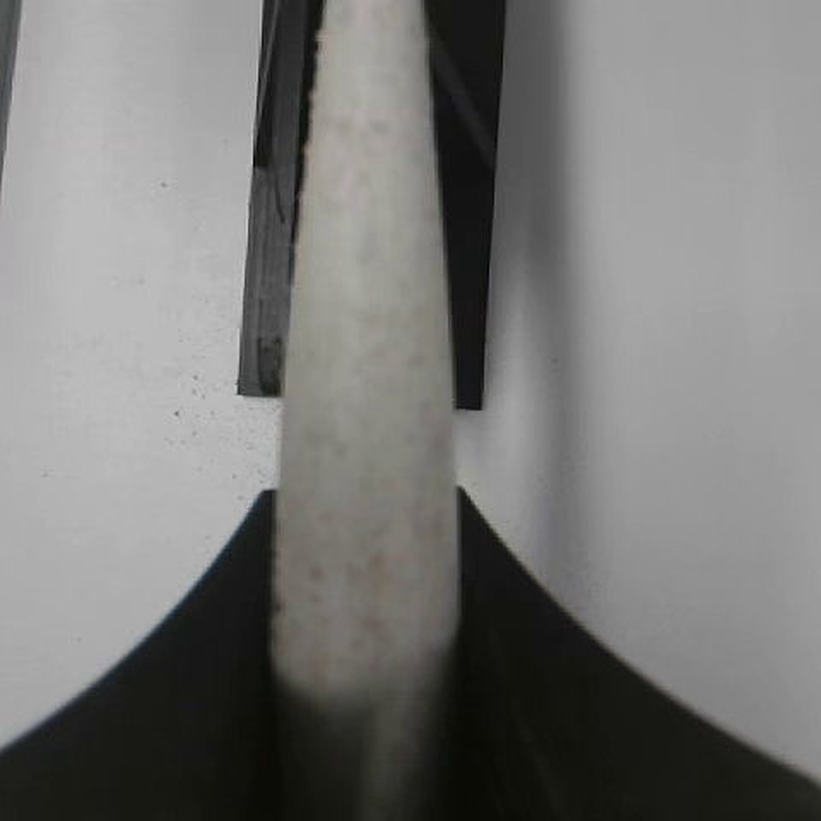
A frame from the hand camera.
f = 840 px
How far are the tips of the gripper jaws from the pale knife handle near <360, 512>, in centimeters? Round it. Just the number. 4
